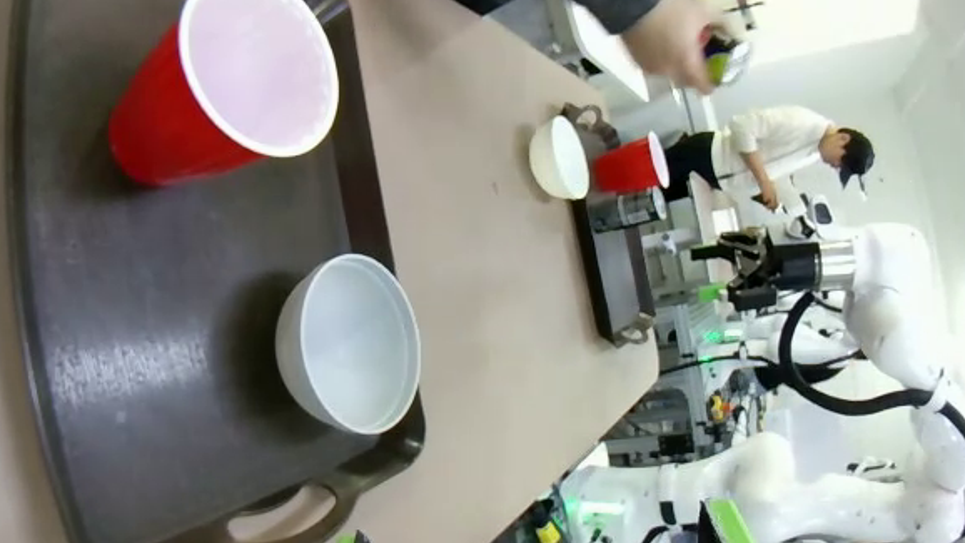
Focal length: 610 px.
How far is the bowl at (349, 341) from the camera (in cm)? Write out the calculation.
Real span ~ 11.7 cm
Edges: (347, 254), (347, 431)
Apparent span = 431 - 254 = 177 px
Depth = focal length * real span / apparent span = 610 * 11.7 / 177 = 40.3 cm
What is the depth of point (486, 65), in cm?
78.2
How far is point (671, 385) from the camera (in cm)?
296.1
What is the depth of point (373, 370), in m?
0.424
